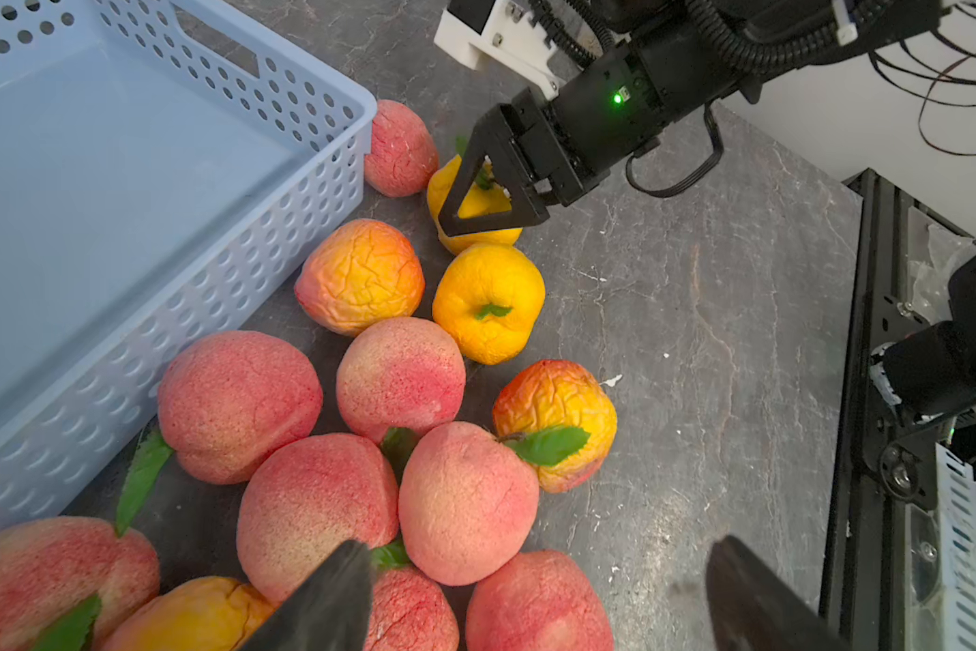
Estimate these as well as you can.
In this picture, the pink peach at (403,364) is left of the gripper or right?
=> left
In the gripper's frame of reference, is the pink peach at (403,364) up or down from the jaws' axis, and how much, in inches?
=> 1.8 in down
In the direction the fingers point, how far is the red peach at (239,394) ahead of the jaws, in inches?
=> 4.2 in
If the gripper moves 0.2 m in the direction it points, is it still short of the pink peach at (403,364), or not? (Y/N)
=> N
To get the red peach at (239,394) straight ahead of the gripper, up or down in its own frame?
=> down
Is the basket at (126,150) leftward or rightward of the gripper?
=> left
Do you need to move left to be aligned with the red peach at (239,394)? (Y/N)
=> Y
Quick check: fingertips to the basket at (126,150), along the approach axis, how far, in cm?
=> 26.4 cm
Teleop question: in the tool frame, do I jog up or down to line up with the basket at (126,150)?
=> up
